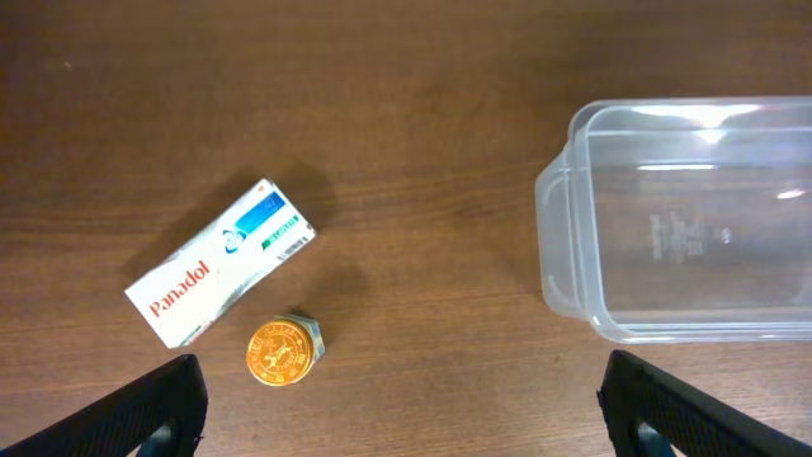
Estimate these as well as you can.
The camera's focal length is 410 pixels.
L/R offset from the fingertips to the white Panadol box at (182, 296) (cm): 14.8 to the left
sideways alignment to the container at (675, 184) (cm): 21.4 to the right
the small gold-lidded jar side-to-side offset from the jaws (cm): 7.2 to the left
the small gold-lidded jar approach depth from fingertips (cm): 11.9
the container at (675, 184) offset from the gripper tips along pointing direction (cm): 23.9
